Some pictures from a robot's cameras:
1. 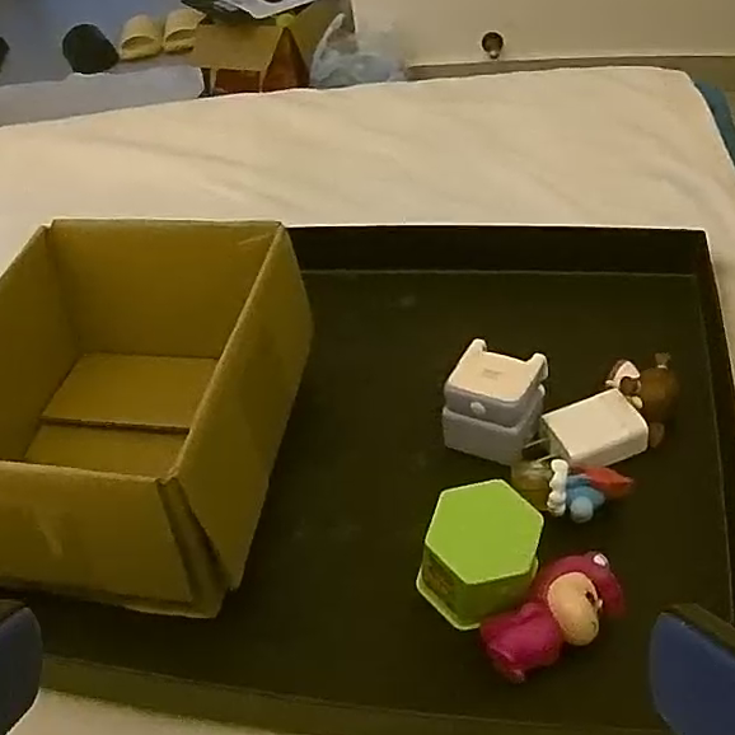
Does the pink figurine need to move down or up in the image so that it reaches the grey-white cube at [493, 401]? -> up
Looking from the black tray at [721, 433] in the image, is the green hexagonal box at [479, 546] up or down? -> down
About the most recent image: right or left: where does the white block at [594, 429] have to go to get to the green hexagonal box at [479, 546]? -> left
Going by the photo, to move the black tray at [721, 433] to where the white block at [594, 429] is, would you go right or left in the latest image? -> left
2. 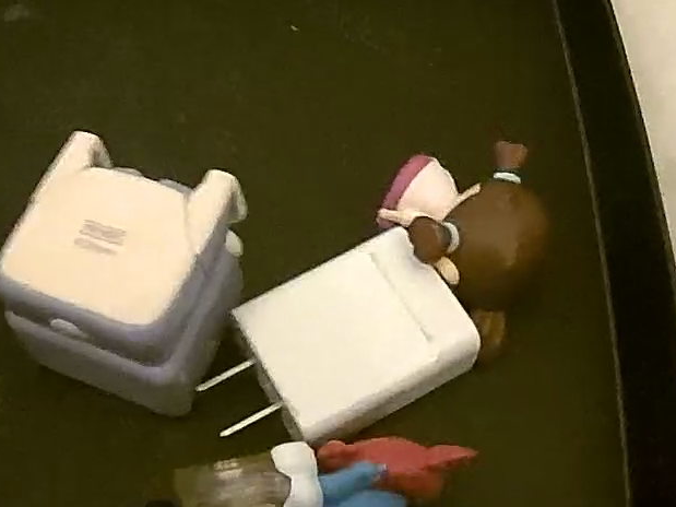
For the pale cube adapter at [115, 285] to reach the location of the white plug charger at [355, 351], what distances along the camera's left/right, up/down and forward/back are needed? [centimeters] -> 5 centimetres to the right, then 1 centimetre down, then 2 centimetres forward
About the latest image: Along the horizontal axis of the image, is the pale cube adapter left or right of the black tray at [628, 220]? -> left
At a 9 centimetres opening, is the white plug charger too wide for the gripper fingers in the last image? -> no
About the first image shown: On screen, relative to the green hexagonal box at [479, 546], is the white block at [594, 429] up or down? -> up
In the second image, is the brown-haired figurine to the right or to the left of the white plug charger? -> right
